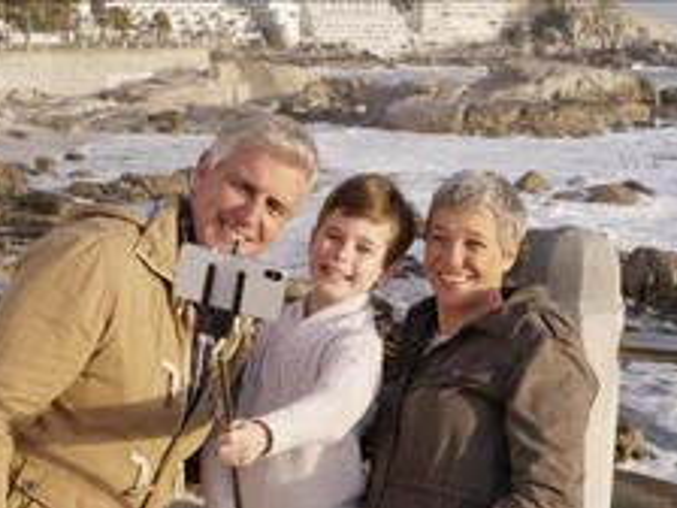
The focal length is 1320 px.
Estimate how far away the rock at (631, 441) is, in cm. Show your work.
Endpoints: (625, 420), (625, 462)
True size: about 34.9 cm
Size in pixels = 462 - 420 = 42 px
Depth = focal length * true size / size in pixels = 1320 * 34.9 / 42 = 1096.9 cm
